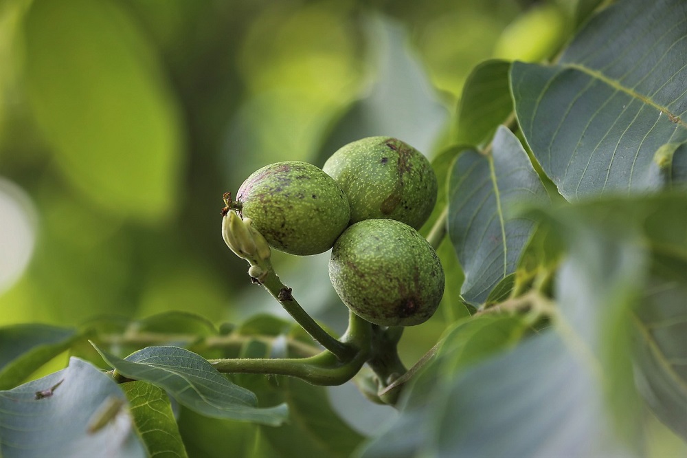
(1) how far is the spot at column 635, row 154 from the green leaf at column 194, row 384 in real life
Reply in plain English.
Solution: The distance from the green leaf at column 194, row 384 to the spot at column 635, row 154 is 0.178 m.
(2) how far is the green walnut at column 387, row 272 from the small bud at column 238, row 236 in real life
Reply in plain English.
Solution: The distance from the small bud at column 238, row 236 to the green walnut at column 387, row 272 is 0.054 m.
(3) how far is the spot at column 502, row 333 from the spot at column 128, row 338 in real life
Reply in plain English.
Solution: The distance from the spot at column 128, row 338 to the spot at column 502, row 333 is 0.230 m.
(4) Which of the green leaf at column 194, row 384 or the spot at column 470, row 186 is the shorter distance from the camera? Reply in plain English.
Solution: Of the green leaf at column 194, row 384 and the spot at column 470, row 186, the shallower in depth is the green leaf at column 194, row 384.
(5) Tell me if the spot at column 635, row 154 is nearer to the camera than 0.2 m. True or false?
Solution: false
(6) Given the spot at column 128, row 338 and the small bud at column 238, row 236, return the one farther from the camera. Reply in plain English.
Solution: Checking the spot at column 128, row 338 against the small bud at column 238, row 236, the farther from the camera turns out to be the spot at column 128, row 338.
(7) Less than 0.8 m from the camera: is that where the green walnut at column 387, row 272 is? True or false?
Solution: true
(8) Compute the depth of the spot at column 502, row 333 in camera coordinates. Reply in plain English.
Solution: The camera is separated from the spot at column 502, row 333 by 0.305 m.
